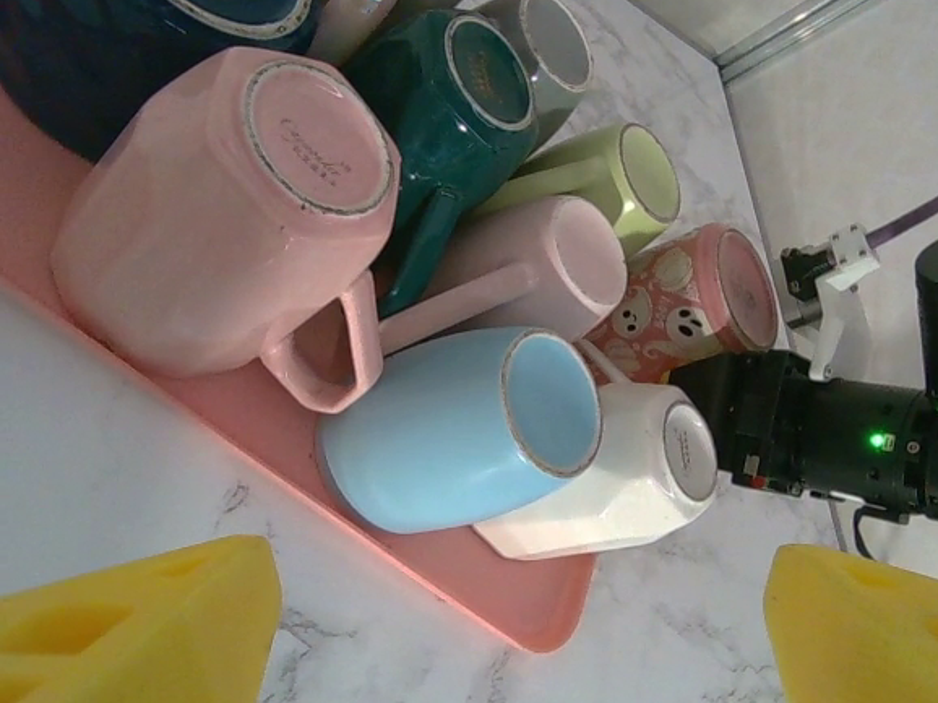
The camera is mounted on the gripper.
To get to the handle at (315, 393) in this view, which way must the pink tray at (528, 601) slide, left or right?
left

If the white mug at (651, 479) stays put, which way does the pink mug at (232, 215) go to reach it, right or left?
right

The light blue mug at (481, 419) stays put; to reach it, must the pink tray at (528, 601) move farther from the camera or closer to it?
closer

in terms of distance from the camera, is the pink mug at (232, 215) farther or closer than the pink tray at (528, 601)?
closer

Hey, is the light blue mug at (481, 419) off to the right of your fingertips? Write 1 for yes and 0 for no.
0

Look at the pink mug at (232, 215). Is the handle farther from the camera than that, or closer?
farther

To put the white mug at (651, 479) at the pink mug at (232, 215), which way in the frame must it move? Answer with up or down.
up

